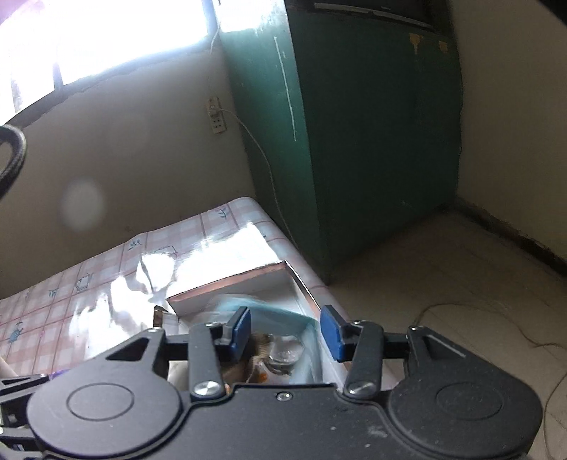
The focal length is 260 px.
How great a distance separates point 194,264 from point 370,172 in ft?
1.80

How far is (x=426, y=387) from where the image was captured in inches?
2.05

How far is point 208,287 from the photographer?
31.4 cm

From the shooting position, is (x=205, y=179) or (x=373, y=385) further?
(x=205, y=179)

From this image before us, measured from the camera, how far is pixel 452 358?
0.07m

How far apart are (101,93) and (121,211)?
497mm

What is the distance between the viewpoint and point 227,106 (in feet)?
3.06

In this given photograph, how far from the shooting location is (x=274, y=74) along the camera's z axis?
571 mm

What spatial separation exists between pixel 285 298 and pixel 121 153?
0.92 m

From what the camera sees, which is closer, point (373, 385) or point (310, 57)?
point (373, 385)

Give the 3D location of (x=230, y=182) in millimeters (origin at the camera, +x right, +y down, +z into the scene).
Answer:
(-239, -293, 1113)

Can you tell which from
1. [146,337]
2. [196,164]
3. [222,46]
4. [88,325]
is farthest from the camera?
[196,164]

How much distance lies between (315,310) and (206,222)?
0.32m

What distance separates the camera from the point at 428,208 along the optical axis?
0.94 metres

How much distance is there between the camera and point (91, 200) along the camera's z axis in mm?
846

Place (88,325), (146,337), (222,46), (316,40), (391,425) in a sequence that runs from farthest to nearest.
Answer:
1. (222,46)
2. (316,40)
3. (88,325)
4. (146,337)
5. (391,425)

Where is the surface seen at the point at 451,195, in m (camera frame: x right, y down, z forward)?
(0.724, -0.237, 0.974)

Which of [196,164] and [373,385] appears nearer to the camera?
[373,385]

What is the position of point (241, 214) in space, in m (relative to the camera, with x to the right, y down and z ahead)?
(-0.083, -0.067, 0.499)

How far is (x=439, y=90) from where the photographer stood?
2.203ft

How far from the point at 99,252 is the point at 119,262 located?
0.70 metres

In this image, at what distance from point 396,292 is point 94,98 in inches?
50.52

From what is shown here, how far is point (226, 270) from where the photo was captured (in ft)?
1.26
